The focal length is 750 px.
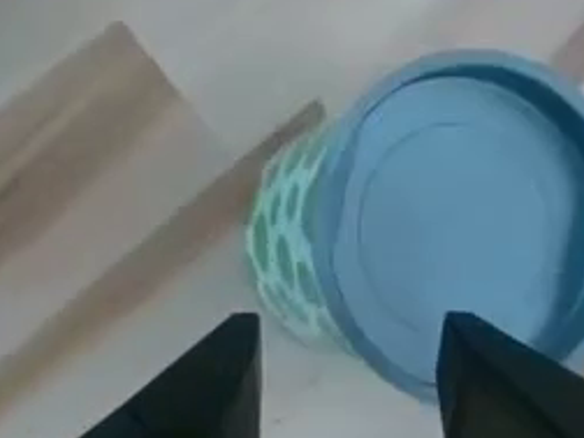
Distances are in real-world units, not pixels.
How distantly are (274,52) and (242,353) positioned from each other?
0.111 m

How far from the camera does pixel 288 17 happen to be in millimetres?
184

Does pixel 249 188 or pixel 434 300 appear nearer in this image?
pixel 434 300

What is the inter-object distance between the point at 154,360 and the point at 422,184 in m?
0.077

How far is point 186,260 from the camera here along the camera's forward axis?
17.6 cm

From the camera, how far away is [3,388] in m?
0.163

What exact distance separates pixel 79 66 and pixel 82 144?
0.018 metres

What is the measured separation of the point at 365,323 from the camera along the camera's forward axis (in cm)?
12.5

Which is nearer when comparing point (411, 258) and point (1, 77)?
point (411, 258)

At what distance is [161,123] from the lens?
17.6 cm

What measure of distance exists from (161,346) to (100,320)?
0.015 m

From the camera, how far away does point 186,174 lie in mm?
177

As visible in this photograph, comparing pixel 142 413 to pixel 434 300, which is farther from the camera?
pixel 434 300

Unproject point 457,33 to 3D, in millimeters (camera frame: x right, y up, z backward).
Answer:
(43, 48, -195)

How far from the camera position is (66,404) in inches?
6.55

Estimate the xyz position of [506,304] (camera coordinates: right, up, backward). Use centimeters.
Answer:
(3.9, -1.6, -13.8)

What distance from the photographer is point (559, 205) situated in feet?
0.461
